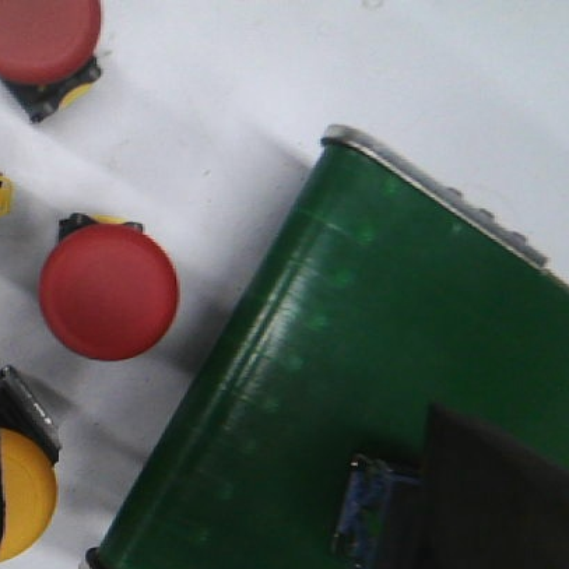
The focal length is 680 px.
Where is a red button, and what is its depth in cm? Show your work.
Position in the image: (109, 292)
Edges: (47, 261), (169, 322)
Size in the image = sqrt((169 - 47)^2 + (322 - 261)^2) = 136 px
True size ≈ 3.7 cm
Depth = focal length * true size / size in the image = 680 * 3.7 / 136 = 18.5 cm
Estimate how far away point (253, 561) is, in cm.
21.3
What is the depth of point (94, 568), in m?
0.207
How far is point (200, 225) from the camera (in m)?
0.266
